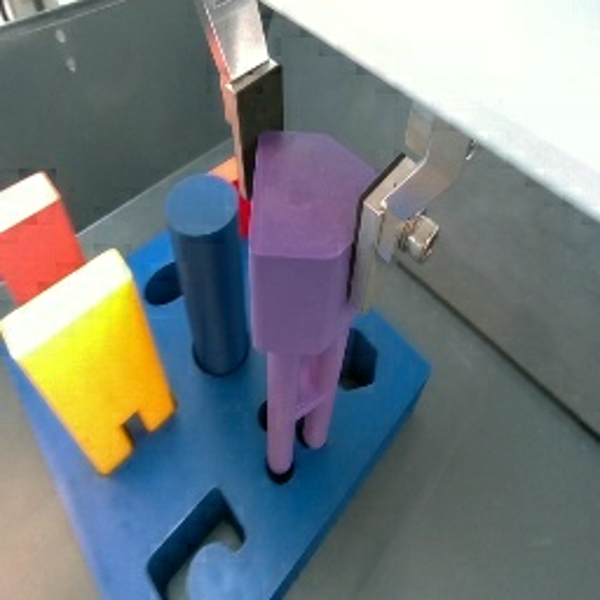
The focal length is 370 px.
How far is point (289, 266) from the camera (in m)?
0.114
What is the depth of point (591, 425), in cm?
29.9
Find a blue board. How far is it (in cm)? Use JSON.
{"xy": [137, 528], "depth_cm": 21.1}
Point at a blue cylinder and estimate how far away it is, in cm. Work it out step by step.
Position in the image: (200, 209)
Edge pixels: (178, 277), (239, 273)
Span in the image = sqrt((239 - 178)^2 + (277 - 273)^2) = 61 px
Physical span: about 3.5 cm
Distance = focal length * physical span / span in the image = 370 * 3.5 / 61 = 21.2 cm
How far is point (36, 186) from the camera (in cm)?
20.2
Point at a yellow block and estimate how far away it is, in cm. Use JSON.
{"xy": [85, 343], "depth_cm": 17.0}
